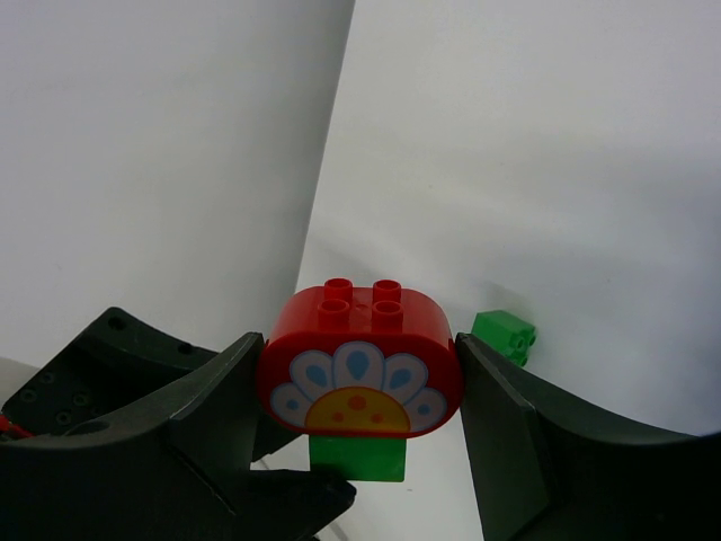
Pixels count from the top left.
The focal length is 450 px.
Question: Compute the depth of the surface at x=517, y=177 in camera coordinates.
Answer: Roughly 12.3in.

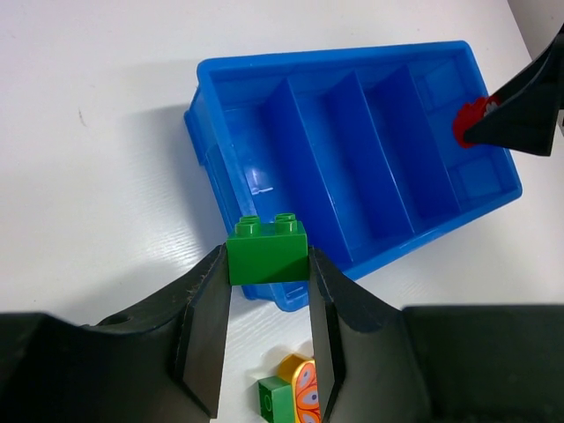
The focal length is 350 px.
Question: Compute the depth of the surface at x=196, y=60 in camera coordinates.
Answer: Roughly 13.5in.

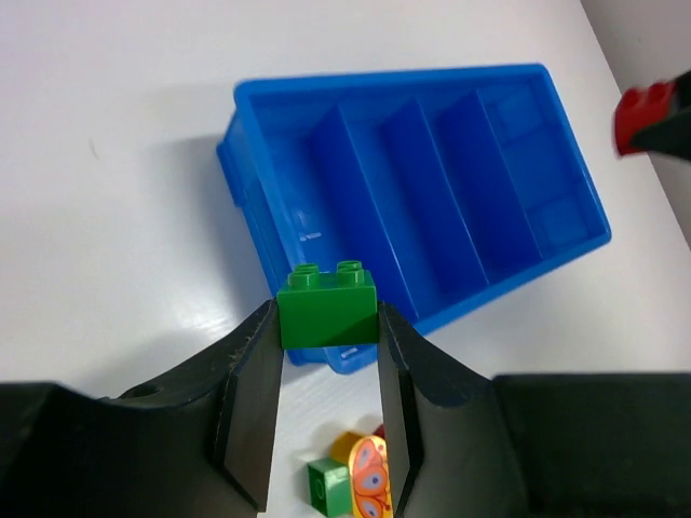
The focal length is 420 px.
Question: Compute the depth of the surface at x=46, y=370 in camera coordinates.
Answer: Roughly 10.1in.

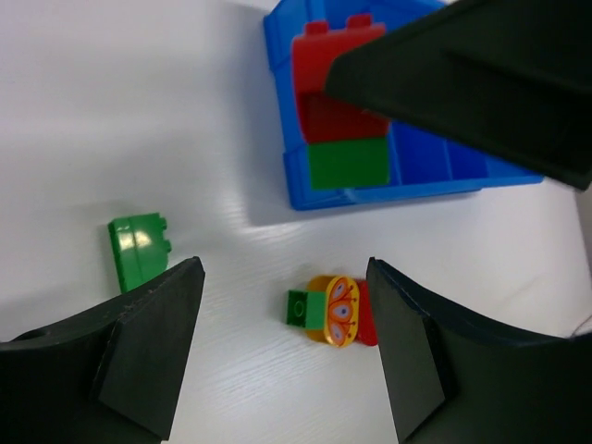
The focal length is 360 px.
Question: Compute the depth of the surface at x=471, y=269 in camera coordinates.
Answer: Roughly 19.3in.

